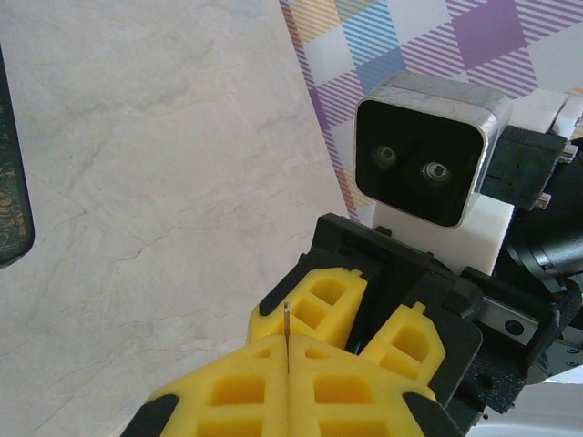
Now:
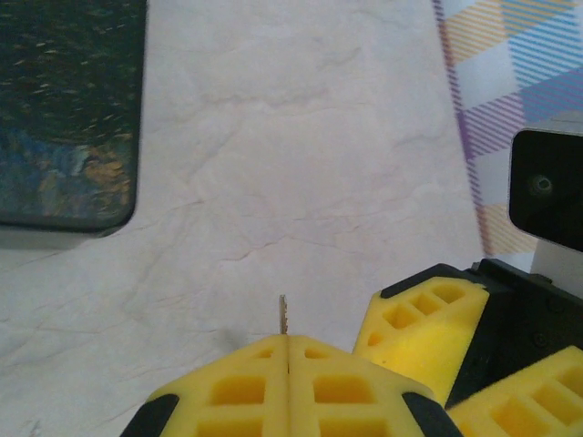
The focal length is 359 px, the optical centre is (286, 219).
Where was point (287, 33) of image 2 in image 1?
[140, 33]
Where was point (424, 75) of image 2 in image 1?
[277, 59]
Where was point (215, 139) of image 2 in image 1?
[88, 150]
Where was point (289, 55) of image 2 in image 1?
[146, 56]
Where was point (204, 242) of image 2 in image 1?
[97, 248]
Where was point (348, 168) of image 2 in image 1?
[220, 156]
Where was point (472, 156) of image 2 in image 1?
[328, 126]
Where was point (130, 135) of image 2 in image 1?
[13, 172]
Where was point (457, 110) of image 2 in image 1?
[310, 87]
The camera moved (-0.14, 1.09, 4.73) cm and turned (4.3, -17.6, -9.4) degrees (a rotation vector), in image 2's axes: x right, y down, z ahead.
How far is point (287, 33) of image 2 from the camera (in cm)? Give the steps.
Match in image 1: (140, 33)
Lens distortion: small
With the camera's turn undone = (140, 33) rotated by (-4.3, 17.6, 9.4) degrees = (286, 65)
Shift in y = 65 - 33 = 32 px
Pixels from centre = 65 - 219 = -154 px
Depth = (focal length · move down - pixels from centre · move ahead) / shift = (359 · 1.09 - (-154) · 4.73) / 32 = (391.31 - (-728.42)) / 32 = 1119.73 / 32 = 35.0 cm
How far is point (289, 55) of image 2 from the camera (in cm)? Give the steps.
Match in image 1: (146, 56)
Lens distortion: small
With the camera's turn undone = (146, 56) rotated by (-4.3, 17.6, 9.4) degrees = (288, 85)
Shift in y = 85 - 55 = 30 px
Pixels from centre = 85 - 219 = -134 px
Depth = (focal length · move down - pixels from centre · move ahead) / shift = (359 · 1.09 - (-134) · 4.73) / 30 = (391.31 - (-633.82)) / 30 = 1025.13 / 30 = 34.2 cm
